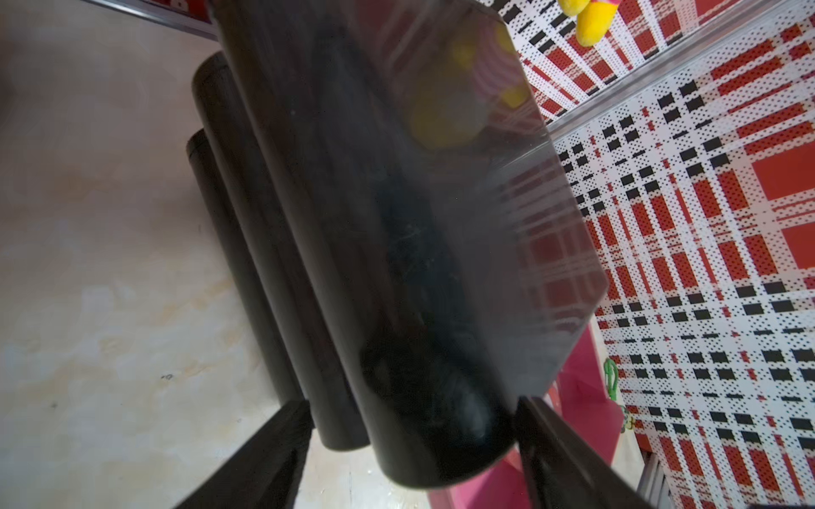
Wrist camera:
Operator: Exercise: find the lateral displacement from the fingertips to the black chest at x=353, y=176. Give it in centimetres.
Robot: left 2
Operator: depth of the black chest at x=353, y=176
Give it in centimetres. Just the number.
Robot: 10
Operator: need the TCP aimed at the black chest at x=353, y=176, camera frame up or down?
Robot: up
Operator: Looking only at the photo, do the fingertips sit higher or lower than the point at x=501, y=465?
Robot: higher
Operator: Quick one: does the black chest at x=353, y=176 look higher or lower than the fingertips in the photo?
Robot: higher
